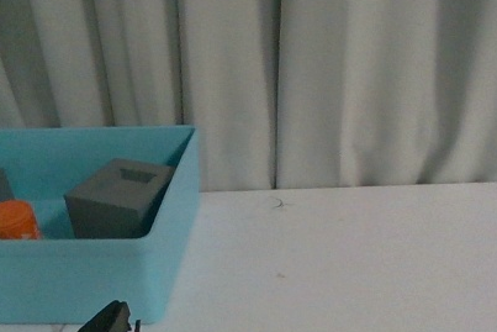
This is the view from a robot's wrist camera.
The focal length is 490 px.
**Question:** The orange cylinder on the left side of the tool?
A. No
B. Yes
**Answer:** B.

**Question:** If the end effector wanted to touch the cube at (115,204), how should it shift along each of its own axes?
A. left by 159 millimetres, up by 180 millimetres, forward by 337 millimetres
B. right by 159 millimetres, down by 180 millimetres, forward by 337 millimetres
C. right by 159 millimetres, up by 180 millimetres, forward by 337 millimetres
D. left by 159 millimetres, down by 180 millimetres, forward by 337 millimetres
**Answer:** D.

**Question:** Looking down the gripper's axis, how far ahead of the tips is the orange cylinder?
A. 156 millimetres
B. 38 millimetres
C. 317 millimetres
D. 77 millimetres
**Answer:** C.

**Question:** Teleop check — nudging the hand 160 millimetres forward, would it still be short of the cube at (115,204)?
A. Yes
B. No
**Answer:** A.

